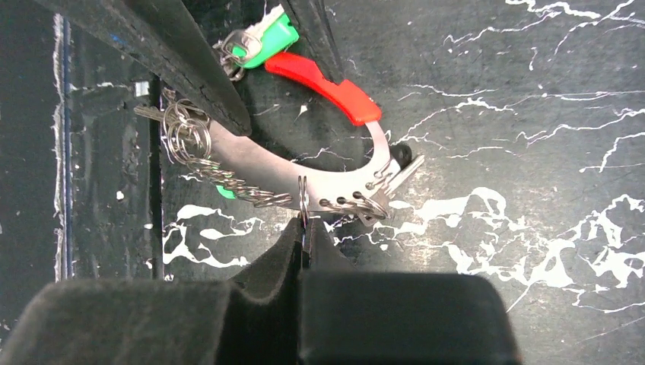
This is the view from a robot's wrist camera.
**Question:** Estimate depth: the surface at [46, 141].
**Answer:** The surface at [46, 141] sits about 228 millimeters away.

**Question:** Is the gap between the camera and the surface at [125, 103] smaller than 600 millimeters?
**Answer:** yes

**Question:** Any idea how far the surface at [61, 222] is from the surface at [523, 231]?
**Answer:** The distance is about 300 millimeters.

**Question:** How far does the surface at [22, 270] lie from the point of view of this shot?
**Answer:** Maybe 230 millimeters.

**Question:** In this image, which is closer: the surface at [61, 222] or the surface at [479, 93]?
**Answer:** The surface at [479, 93] is closer.

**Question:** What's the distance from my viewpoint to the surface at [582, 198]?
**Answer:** 185 millimeters or so.

